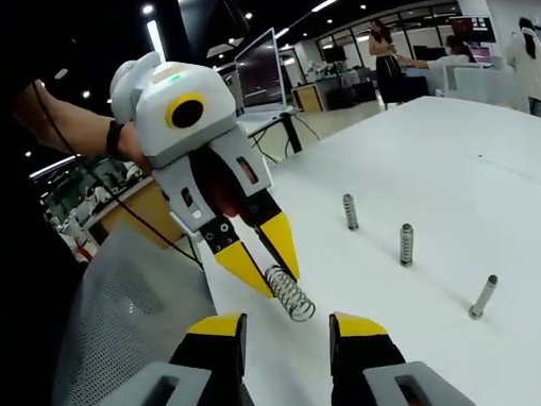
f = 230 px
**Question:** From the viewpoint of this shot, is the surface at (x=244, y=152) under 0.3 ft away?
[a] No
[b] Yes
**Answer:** [a] No

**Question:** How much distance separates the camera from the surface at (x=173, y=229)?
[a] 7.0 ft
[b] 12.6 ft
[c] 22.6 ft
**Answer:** [a] 7.0 ft

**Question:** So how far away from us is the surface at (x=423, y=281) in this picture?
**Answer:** 0.6 ft.

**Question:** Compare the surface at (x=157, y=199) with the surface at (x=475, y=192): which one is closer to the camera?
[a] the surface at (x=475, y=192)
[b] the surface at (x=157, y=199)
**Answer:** [a] the surface at (x=475, y=192)

